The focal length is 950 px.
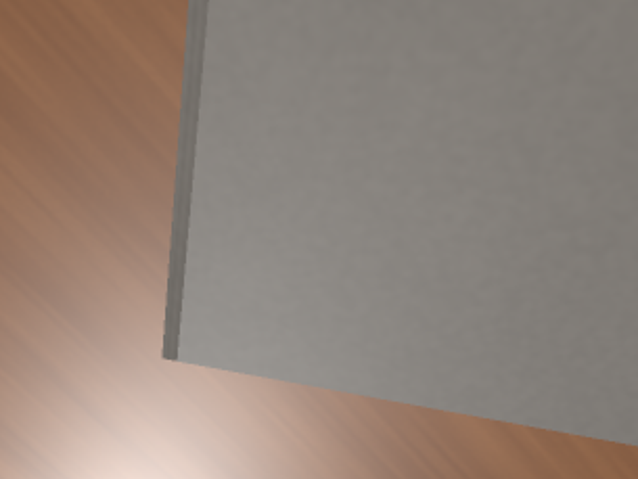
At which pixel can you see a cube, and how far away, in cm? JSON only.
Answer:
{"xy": [540, 76], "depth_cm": 4.8}

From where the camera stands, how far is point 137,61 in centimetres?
9.9

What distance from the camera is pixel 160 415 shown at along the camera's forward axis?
13.2 centimetres

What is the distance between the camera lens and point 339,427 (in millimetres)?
130

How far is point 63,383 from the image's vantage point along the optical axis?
0.426 ft

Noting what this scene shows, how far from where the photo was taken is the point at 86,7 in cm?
9.5
